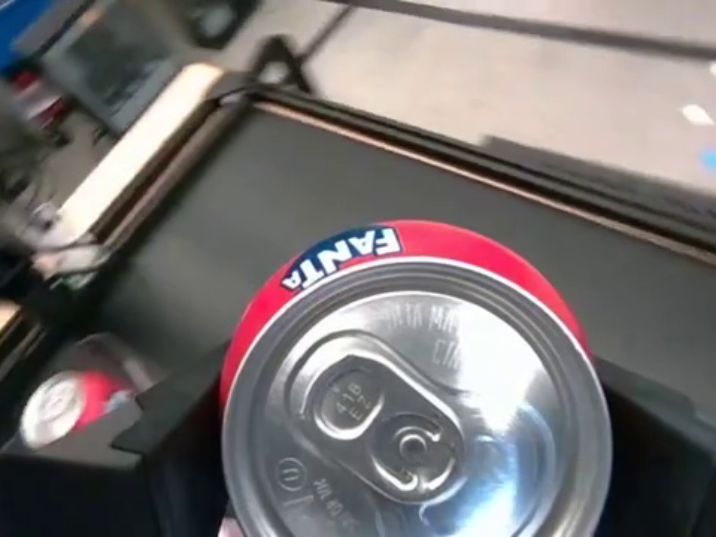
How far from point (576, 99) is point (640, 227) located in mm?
1279

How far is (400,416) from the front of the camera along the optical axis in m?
0.069

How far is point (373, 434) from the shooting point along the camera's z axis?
0.069 m

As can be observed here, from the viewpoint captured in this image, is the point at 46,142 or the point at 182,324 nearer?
the point at 182,324

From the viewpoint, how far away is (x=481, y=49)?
5.690 feet

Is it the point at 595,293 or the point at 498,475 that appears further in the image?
the point at 595,293

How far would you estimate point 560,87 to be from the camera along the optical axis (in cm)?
154.1

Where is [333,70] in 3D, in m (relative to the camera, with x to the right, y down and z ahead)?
(-0.101, -0.806, 1.975)

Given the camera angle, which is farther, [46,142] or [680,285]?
[46,142]

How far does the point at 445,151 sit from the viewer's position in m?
0.487

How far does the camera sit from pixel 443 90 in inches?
67.22

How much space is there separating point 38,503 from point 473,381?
0.052 meters

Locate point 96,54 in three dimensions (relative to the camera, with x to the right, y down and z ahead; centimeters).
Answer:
(-116.1, -94.7, 211.8)

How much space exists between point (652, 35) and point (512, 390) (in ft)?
6.080

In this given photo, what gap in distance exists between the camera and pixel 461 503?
66 millimetres

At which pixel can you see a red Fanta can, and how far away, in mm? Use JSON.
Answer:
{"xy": [416, 396], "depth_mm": 69}

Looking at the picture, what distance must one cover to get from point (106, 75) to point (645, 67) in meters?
2.154

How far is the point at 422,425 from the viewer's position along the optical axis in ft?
0.227
